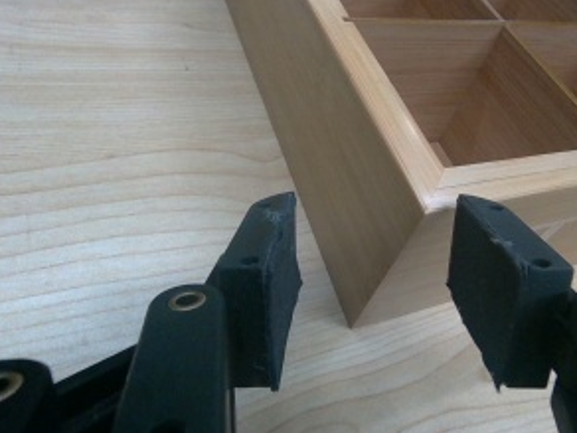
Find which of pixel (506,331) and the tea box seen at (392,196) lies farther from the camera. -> tea box seen at (392,196)
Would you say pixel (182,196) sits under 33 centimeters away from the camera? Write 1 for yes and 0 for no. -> 1
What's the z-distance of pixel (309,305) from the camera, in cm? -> 16.1
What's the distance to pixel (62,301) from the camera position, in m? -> 0.152
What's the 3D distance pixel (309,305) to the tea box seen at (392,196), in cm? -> 6.5
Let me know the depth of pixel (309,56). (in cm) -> 15.2
